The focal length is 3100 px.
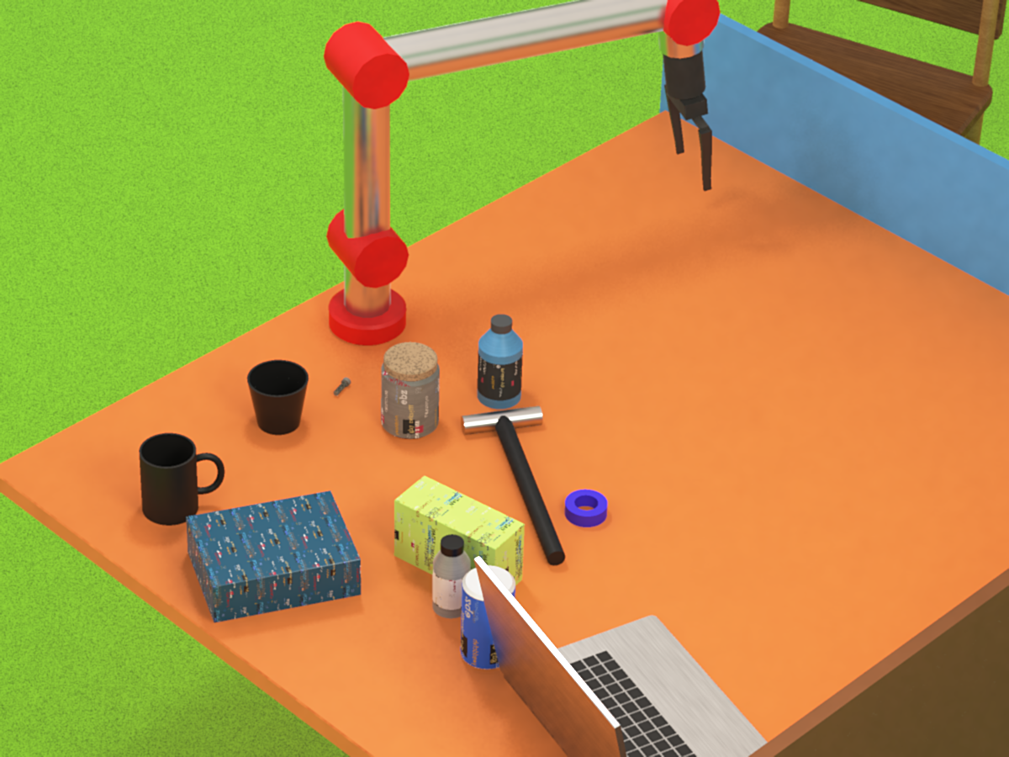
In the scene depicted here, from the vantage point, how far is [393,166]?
595.2 centimetres

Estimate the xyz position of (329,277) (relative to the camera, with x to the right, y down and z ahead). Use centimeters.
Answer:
(-31.9, -18.3, 565.4)

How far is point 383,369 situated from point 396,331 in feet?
0.720

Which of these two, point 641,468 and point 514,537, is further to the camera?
point 641,468

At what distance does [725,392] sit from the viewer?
4.366m

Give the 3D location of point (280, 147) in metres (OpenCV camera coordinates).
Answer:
(-0.433, -0.446, 5.995)

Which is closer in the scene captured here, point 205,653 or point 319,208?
point 205,653

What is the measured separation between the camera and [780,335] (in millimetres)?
4478

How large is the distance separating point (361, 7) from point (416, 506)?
8.567 feet

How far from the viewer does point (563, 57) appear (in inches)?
247.64

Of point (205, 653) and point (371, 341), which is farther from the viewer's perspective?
point (205, 653)

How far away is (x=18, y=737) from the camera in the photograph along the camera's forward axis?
15.354ft

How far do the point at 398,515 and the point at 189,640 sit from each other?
0.948 m

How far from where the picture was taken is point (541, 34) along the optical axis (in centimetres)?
429.1

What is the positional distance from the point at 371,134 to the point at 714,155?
2.623ft

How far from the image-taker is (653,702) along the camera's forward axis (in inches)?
151.07

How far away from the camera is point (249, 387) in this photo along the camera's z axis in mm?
4227
